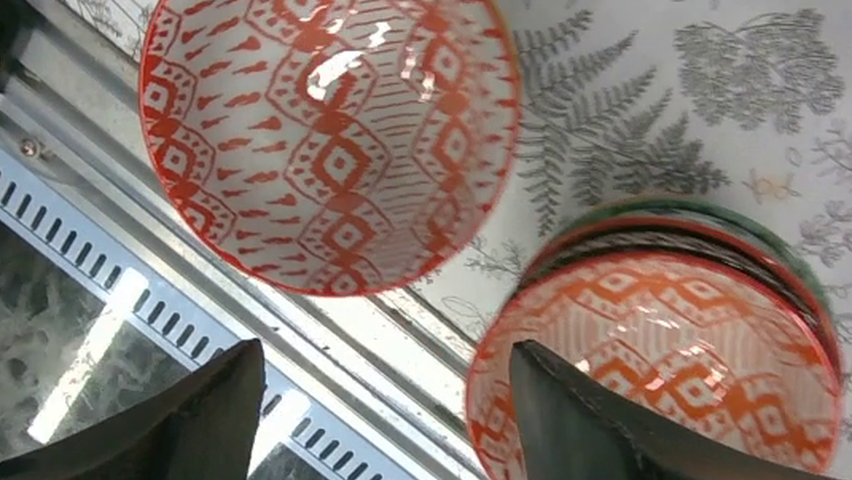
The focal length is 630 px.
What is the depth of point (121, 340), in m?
0.380
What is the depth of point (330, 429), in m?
0.374
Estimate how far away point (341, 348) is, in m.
0.356
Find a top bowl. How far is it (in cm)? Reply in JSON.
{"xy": [328, 75], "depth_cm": 23.2}
